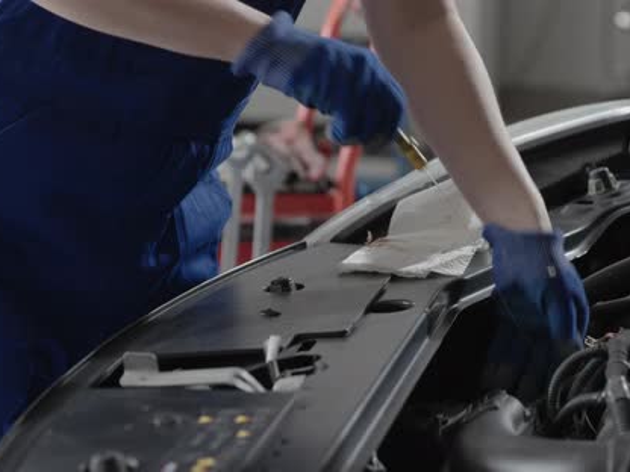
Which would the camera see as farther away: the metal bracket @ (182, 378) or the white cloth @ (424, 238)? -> the white cloth
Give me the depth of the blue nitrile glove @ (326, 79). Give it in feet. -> approximately 5.4 ft
